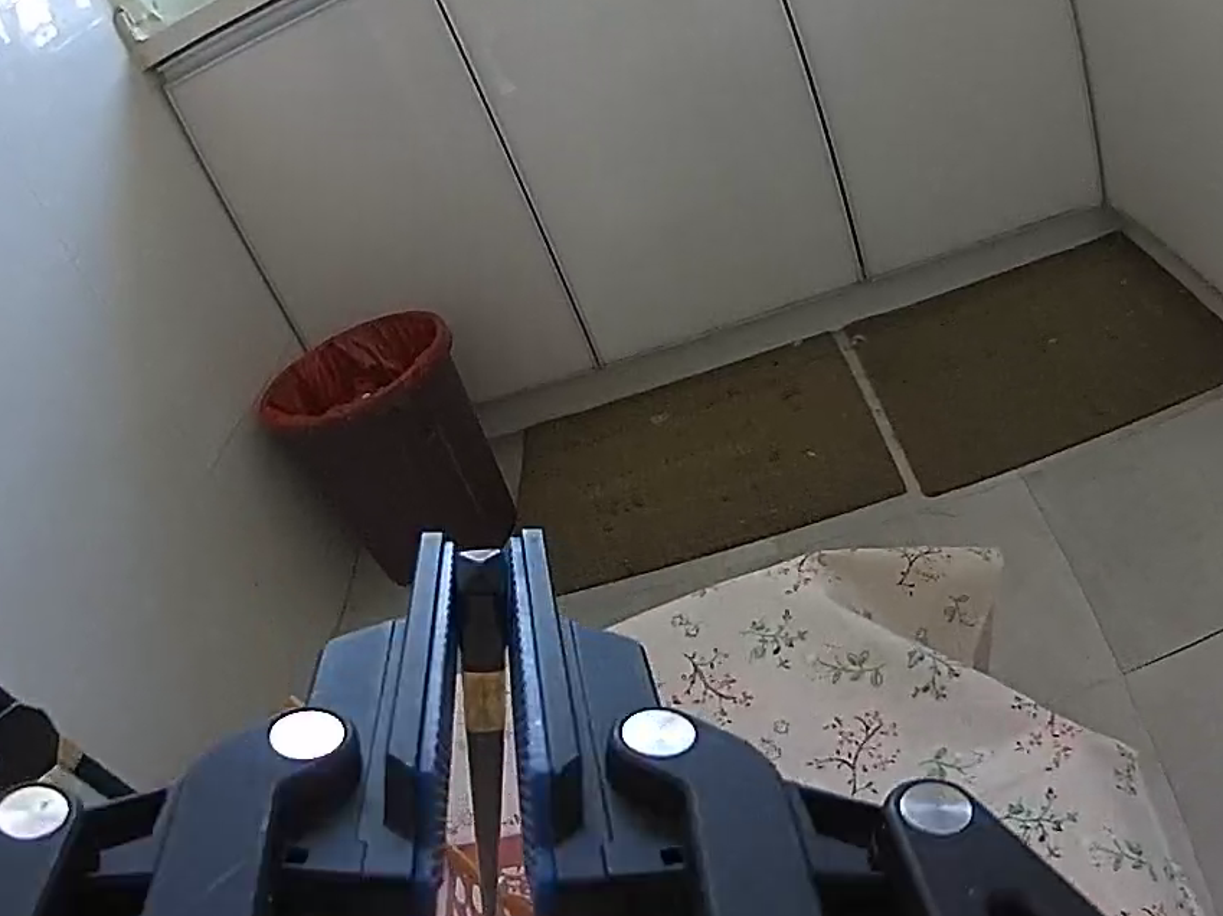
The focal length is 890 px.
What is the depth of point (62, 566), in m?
0.736
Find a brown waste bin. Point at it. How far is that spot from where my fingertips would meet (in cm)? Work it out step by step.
Where the fingertips would meet: pixel (490, 590), depth: about 12.9 cm
Brown waste bin: pixel (373, 411), depth: about 100.0 cm
Forward = object depth - fingertip depth = 100.0 - 12.9 = 87.1 cm
Right of the fingertips: about -12.4 cm
Down from the fingertips: about 3.7 cm
Total distance = sqrt(forward^2 + right^2 + down^2) = sqrt(87.1^2 + (-12.4)^2 + 3.7^2) = 88.1 cm
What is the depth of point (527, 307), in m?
1.238
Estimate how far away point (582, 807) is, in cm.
6.8
